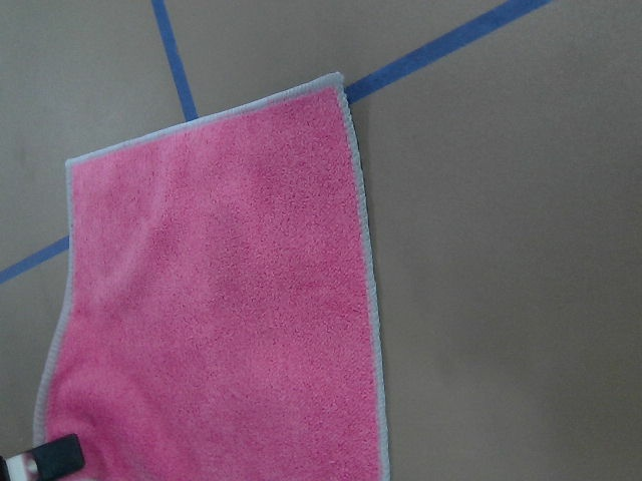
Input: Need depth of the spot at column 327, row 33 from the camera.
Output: 26.2 cm
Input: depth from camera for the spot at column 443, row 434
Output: 23.5 cm
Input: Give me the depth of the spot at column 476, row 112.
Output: 22.6 cm
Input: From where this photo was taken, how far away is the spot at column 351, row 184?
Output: 25.4 cm
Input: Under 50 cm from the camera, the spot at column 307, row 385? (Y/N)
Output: Y
